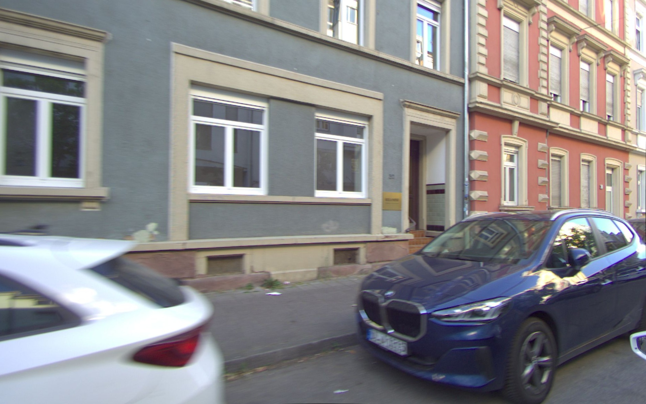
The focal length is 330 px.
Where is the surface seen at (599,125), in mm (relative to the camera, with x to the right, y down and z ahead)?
(11341, -3153, 13737)

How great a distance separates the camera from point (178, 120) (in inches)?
215

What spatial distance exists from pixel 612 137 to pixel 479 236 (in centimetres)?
1411

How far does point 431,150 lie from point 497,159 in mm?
2135

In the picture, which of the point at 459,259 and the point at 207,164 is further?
the point at 207,164

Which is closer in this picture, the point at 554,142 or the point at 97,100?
the point at 97,100

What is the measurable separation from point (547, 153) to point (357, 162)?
818 cm

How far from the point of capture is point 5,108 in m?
4.60

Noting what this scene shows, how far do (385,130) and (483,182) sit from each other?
145 inches

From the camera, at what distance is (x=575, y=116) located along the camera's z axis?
498 inches

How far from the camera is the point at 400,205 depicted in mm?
7956

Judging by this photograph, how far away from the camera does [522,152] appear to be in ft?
34.1

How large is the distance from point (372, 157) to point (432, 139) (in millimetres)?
2718

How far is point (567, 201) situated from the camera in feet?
40.5

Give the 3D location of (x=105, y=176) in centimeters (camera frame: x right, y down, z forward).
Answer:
(-329, -40, 495)

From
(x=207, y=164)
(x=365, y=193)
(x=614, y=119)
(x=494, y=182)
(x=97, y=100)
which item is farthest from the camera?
(x=614, y=119)

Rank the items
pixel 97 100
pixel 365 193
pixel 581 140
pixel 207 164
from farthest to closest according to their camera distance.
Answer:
1. pixel 581 140
2. pixel 207 164
3. pixel 365 193
4. pixel 97 100

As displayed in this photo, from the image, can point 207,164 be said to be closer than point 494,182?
No

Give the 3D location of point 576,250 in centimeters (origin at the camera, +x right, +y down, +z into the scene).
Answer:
(240, 43, 317)

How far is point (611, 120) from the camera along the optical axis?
1452cm

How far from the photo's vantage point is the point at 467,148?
922cm

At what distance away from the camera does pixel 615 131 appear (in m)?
14.5

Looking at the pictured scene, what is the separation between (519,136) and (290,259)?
27.4 ft
